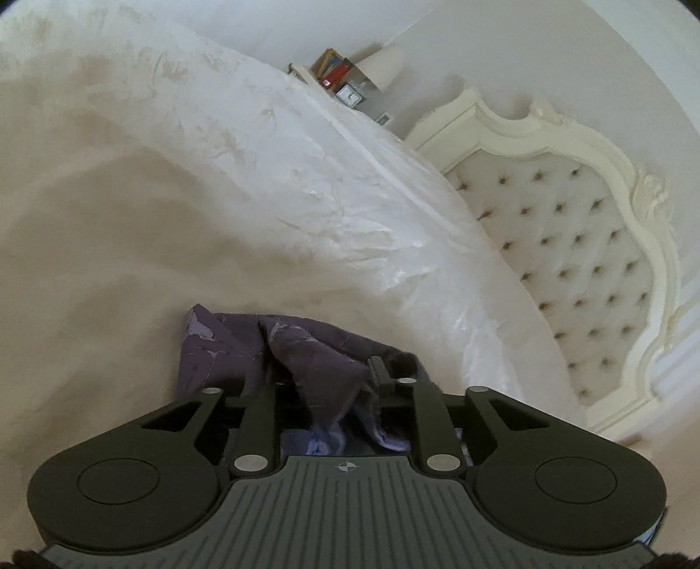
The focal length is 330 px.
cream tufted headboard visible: true
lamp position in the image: x=385, y=66
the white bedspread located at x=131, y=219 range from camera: 7 inches
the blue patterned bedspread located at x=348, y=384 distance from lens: not found
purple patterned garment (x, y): x=228, y=346
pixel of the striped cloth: not in this picture
